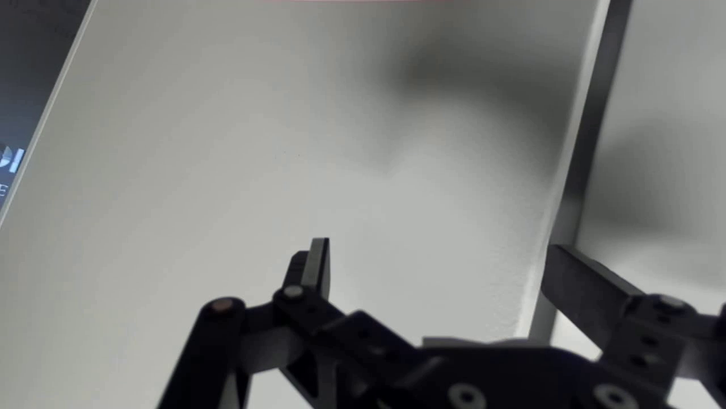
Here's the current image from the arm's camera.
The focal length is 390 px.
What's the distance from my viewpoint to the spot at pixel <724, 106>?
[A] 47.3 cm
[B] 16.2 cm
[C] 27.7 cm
B
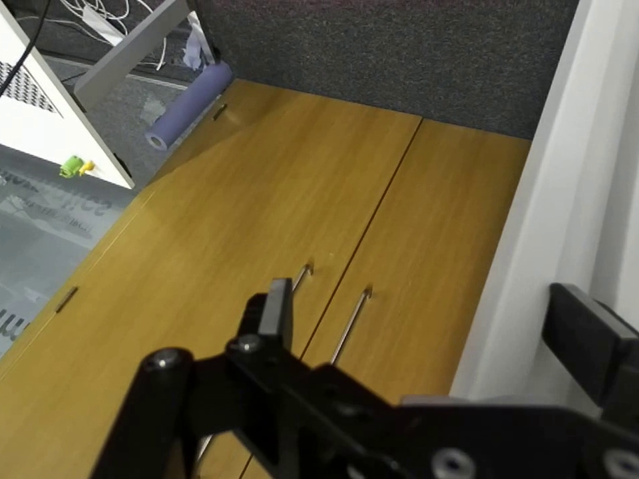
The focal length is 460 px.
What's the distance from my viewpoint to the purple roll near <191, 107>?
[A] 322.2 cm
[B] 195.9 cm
B
